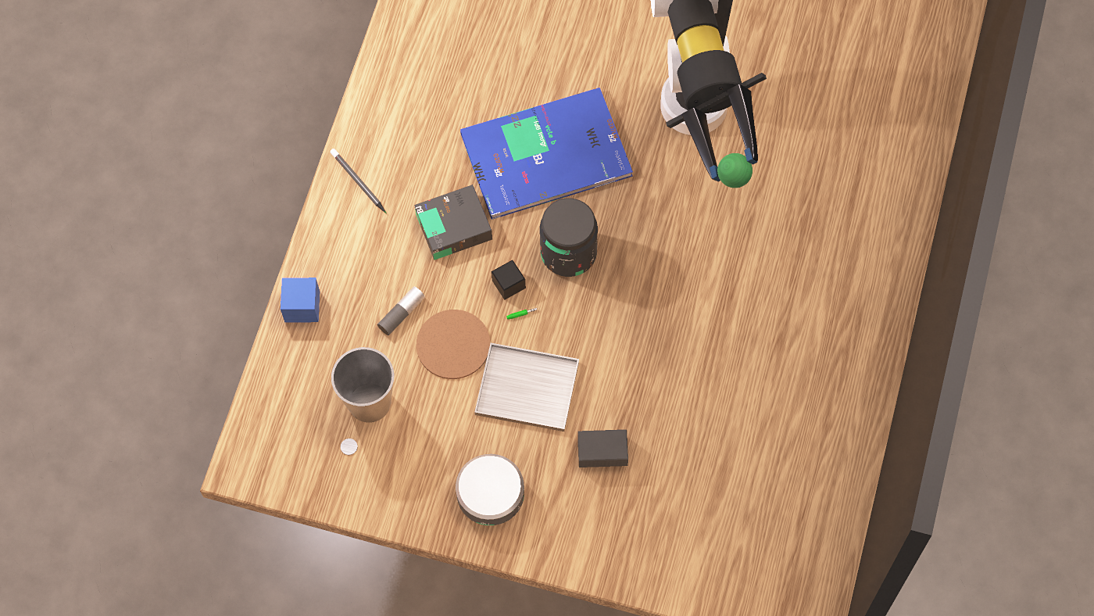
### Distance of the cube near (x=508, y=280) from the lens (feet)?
about 8.5 feet

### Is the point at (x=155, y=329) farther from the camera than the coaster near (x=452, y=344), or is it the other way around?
the point at (x=155, y=329)

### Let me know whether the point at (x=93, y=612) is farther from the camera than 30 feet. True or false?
false

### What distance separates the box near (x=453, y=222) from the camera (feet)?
about 8.6 feet

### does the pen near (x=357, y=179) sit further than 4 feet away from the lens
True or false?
true

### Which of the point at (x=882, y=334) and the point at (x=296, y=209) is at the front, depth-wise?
the point at (x=882, y=334)

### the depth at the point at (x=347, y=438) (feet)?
about 8.4 feet

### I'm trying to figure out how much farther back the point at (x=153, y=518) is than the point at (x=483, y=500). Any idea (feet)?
about 2.2 feet

